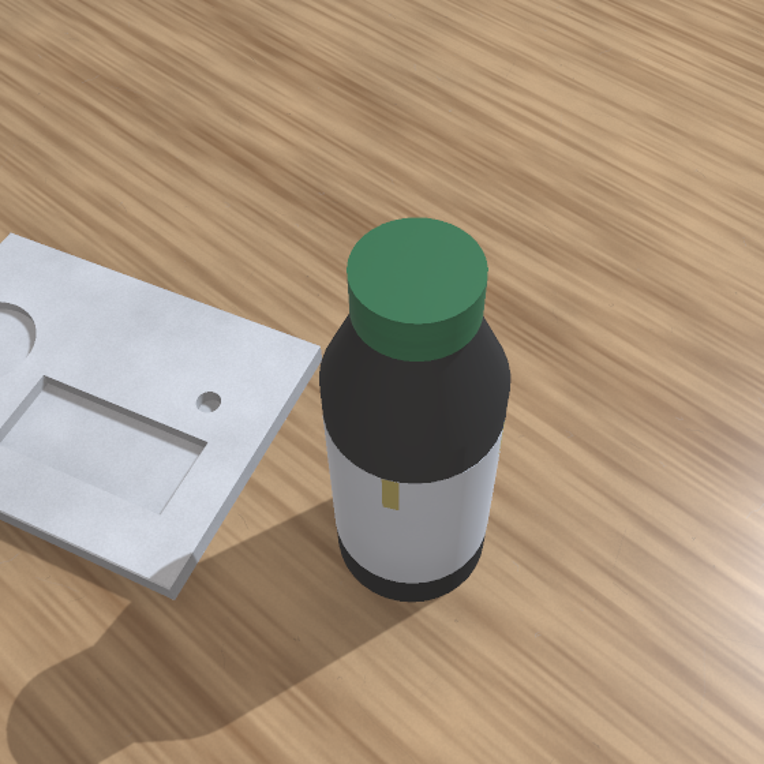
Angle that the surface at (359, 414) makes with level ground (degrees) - 67 deg
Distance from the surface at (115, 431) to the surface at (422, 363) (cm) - 16 centimetres
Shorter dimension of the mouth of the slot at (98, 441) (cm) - 3 centimetres
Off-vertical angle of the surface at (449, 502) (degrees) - 0 deg
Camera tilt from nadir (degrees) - 35 deg
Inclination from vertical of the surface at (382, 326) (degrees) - 0 deg
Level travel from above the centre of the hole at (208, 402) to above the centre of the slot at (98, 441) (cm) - 4 centimetres
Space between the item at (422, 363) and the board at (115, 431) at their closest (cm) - 3 centimetres
